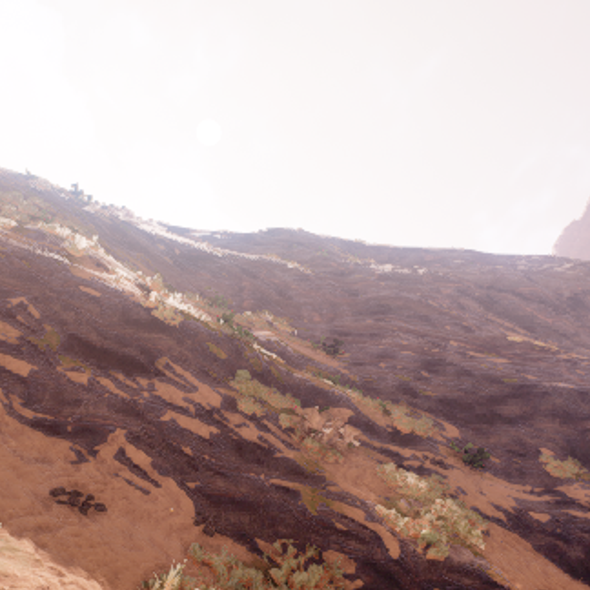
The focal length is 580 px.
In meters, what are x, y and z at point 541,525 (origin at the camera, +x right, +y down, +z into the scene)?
(4.48, 4.28, 10.80)

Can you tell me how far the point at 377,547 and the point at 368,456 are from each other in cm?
358

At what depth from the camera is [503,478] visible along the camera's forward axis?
1302 centimetres

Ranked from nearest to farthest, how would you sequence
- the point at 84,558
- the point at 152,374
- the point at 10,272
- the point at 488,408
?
the point at 84,558
the point at 152,374
the point at 10,272
the point at 488,408

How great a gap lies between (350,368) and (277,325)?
4961 millimetres

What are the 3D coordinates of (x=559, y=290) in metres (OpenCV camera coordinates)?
(14.31, 0.13, 34.77)

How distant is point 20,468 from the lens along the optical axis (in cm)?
626

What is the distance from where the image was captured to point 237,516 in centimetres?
751

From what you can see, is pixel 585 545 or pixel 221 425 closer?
pixel 221 425

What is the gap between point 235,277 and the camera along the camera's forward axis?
26096 mm

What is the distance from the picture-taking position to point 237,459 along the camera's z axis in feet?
29.1

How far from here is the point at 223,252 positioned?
29.6m

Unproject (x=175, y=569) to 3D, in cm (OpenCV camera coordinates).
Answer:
(-116, 266, 522)

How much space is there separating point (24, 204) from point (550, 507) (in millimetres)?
17617

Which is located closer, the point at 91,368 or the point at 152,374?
the point at 91,368

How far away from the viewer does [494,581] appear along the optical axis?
7.64 metres

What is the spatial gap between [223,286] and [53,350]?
1503 centimetres

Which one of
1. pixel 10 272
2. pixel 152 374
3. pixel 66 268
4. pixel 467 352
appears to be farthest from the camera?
pixel 467 352

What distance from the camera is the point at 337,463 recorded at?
10317 mm

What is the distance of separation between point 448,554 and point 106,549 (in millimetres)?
5004

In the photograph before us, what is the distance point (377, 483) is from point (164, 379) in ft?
13.9

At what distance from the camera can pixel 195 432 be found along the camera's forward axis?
29.9ft

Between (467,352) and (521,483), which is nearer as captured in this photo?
(521,483)
